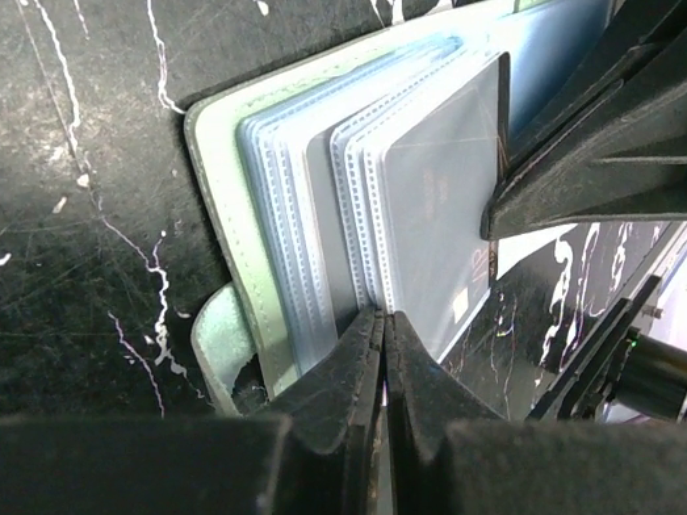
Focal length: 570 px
distance camera point 367,435
Give it in mm. No need to be exact. Tell me briefly. Relative to the camera, point 367,435 sits at a depth of 75 mm.
Would you say point 352,348 is behind point 577,283, depth-wise, from the camera's view? no
Any idea how far point 393,308 is from point 139,302? Give it in mm. No need to be exact. Tell me briefly. Going straight from point 393,308 to point 139,302 covers 61 mm.
Can you estimate how far point 551,147 is from point 367,435? Give it in mm. No need to be exact. Tell me briefly. The direct distance between point 367,435 and point 551,147 works out to 117 mm.
What's the z-distance of point 393,308 from the camera? Give it in mm. No need to be exact. Tell me briefly. Point 393,308 appears at a camera distance of 144 mm.
How far is point 577,283 away from point 91,314? Give it in mm. No need to be exact. Tell me briefly. distance from point 577,283 to point 91,314 is roughly 289 mm
